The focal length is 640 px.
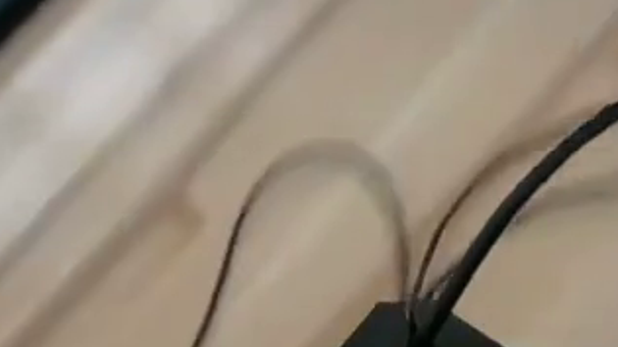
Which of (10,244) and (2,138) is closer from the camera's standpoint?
(10,244)

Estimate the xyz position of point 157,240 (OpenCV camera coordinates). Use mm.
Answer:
(-66, 30, 282)

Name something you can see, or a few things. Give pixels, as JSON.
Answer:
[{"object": "cord", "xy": [562, 153]}]

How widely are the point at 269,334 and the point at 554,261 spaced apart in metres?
0.107

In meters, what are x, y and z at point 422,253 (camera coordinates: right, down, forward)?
(0.042, 0.030, 0.233)

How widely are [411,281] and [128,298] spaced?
4.81 inches

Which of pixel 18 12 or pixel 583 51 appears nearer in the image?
pixel 583 51

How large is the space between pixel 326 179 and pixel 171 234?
0.073 meters

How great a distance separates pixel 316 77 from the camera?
30.0cm

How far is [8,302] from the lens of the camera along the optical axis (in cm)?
29.4

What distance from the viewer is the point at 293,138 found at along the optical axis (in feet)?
0.936

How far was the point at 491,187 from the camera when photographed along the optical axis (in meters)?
0.237

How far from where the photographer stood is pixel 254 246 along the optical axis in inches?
10.31

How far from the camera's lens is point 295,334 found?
0.767 feet

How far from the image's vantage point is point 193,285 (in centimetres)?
26.2

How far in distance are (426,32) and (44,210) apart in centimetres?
20.3

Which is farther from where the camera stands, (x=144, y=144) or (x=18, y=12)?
(x=18, y=12)

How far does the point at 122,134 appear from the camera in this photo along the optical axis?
1.072 ft
